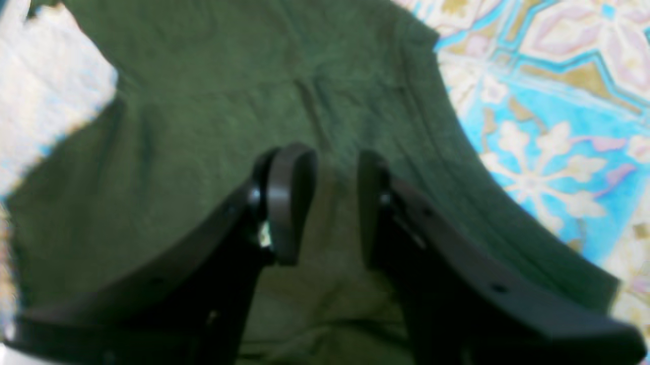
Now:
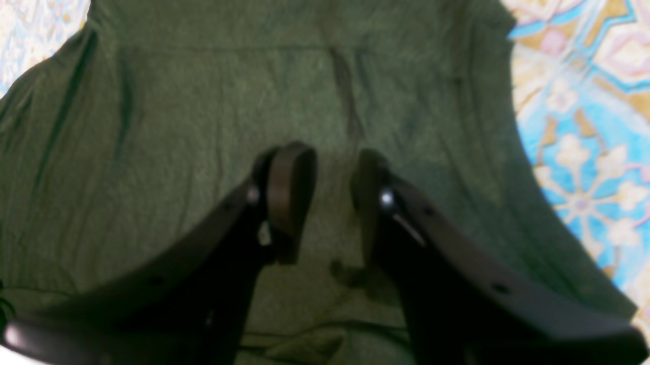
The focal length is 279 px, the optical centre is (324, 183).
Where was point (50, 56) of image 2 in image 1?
[89, 121]
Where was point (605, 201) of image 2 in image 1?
[555, 176]
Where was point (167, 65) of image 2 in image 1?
[175, 114]
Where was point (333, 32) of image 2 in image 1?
[298, 67]
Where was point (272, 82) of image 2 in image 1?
[255, 115]
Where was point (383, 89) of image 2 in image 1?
[342, 106]
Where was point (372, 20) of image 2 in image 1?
[326, 51]
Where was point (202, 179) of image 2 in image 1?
[207, 205]
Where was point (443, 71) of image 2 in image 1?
[389, 84]
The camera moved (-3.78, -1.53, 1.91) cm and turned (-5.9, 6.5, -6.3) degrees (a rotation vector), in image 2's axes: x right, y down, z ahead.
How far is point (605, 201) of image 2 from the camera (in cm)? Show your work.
In image 1: (555, 176)
Lens distortion: small
With the camera's turn undone = (555, 176) rotated by (5.9, -6.5, 6.3) degrees = (508, 171)
Shift in x = 508 - 605 = -97 px
Pixels from centre = 508 - 324 = 184 px
Depth = (focal length * move right - pixels from centre * move ahead) / shift = (279 * (-3.78) - 184 * 1.91) / (-97) = (-1054.62 - 351.44) / (-97) = -1406.06 / (-97) = 14.5 cm
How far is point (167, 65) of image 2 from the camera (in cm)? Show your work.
In image 1: (175, 114)
Lens distortion: small
With the camera's turn undone = (175, 114) rotated by (5.9, -6.5, 6.3) degrees = (136, 57)
Shift in x = 136 - 167 = -31 px
Pixels from centre = 136 - 324 = -188 px
Depth = (focal length * move right - pixels from centre * move ahead) / shift = (279 * (-3.78) - (-188) * 1.91) / (-31) = (-1054.62 - (-359.08)) / (-31) = -695.54 / (-31) = 22.4 cm
